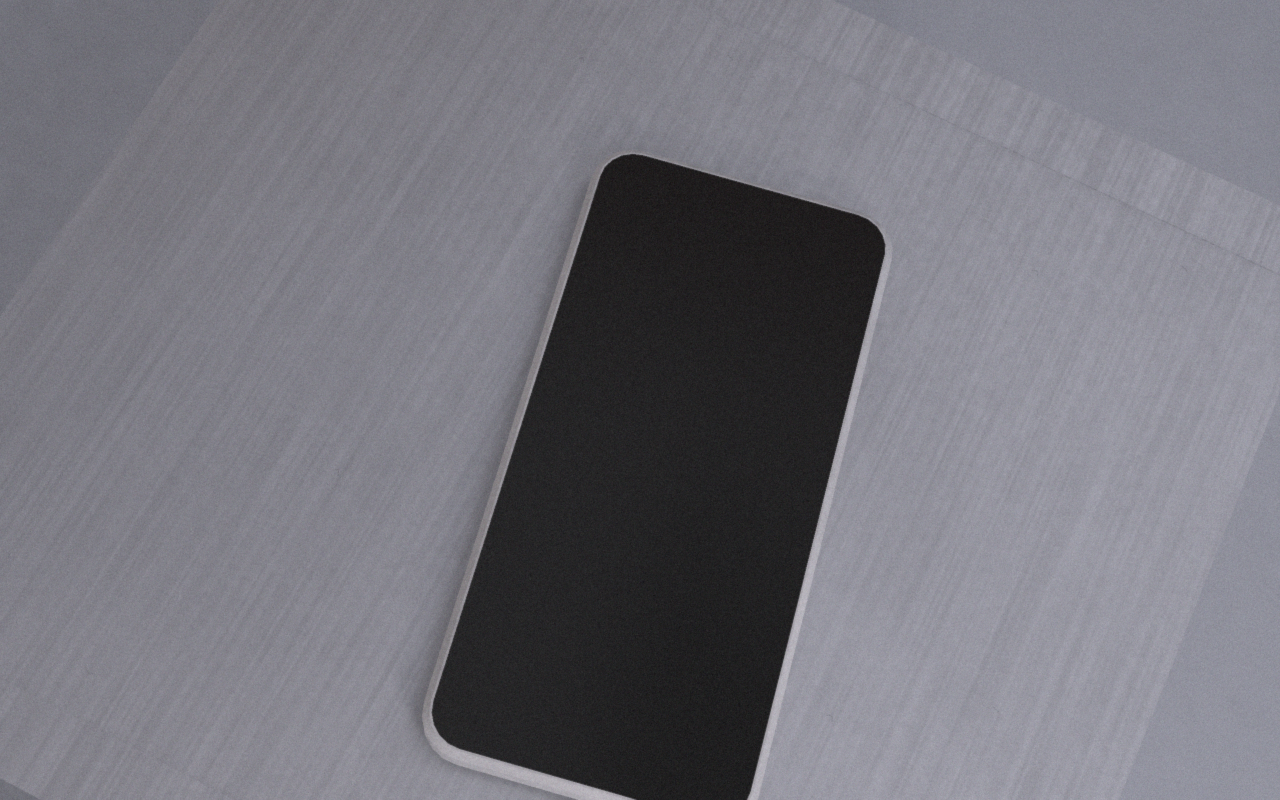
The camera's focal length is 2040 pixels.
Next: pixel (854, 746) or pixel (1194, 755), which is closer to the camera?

pixel (854, 746)

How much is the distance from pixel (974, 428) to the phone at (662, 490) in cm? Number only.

7.6

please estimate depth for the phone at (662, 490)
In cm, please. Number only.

44.9

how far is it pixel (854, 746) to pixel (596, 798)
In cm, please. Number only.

5.8

